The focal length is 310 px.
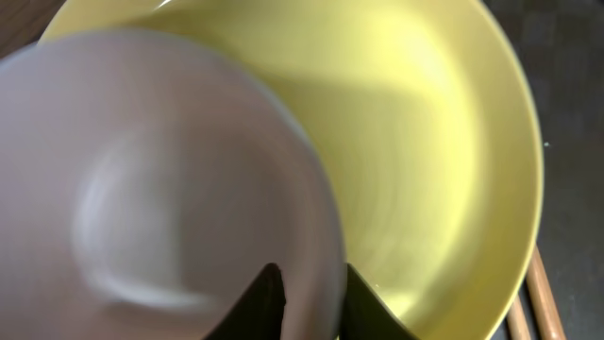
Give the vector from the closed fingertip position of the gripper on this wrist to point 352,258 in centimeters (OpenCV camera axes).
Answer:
(2.0, 0.1, 2.7)

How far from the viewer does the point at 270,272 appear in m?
0.09

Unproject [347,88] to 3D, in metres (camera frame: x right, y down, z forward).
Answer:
(0.017, -0.032, 0.121)

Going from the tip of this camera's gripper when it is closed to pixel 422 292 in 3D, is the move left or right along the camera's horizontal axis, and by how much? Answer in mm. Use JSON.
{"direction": "right", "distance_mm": 46}

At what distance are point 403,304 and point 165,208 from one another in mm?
98

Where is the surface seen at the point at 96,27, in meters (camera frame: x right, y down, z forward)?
(-0.080, -0.055, 0.117)

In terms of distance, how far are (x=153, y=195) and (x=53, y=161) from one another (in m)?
0.04

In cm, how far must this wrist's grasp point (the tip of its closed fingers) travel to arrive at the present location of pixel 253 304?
2.7

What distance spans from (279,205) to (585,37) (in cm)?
13.3

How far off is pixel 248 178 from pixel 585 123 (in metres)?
0.13

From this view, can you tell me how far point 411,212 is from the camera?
0.12 meters

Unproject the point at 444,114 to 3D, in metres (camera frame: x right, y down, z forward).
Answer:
(0.052, -0.021, 0.114)

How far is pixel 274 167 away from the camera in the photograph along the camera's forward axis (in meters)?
0.12

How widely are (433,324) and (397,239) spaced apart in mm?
32

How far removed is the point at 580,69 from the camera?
0.383 ft

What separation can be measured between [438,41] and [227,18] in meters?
0.08

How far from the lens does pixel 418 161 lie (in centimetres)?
11.8

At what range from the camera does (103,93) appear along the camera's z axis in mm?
112

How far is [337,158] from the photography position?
4.80 inches

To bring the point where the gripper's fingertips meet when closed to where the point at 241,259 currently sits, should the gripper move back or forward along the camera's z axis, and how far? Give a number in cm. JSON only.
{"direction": "forward", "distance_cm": 1.9}

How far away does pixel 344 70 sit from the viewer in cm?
12.0

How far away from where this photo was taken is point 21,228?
0.11 m
